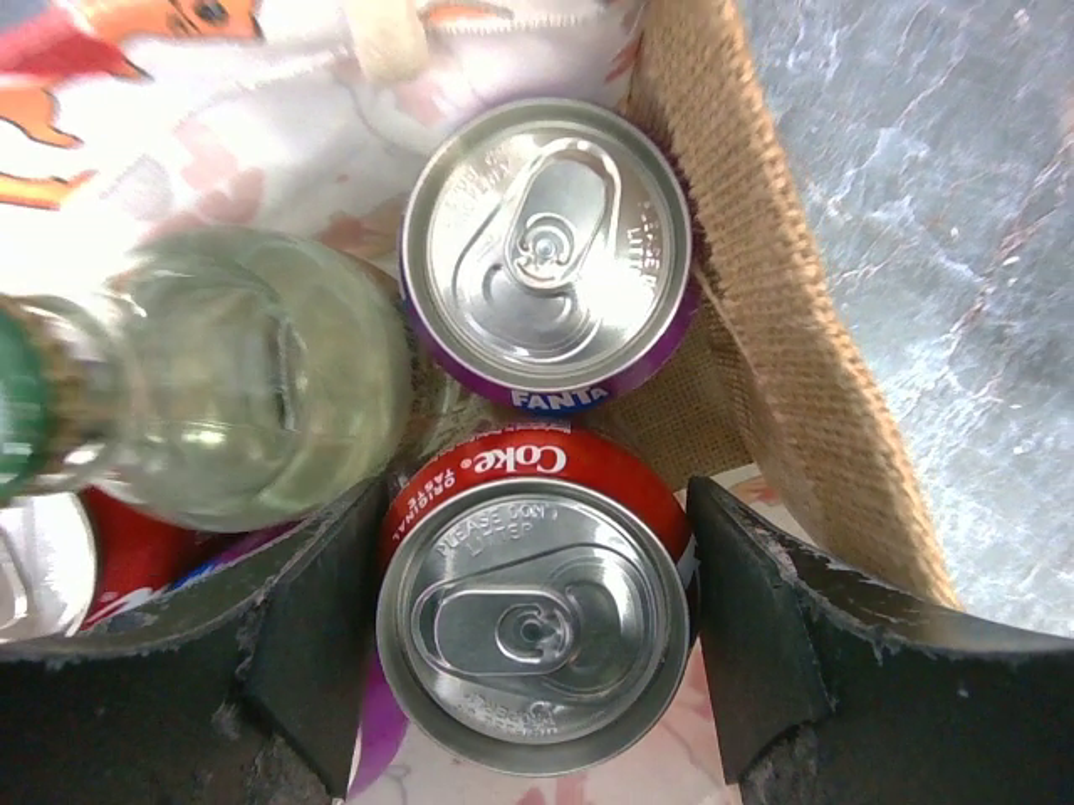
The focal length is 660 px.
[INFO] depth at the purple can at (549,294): 12 centimeters.
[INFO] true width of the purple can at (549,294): 5 centimeters.
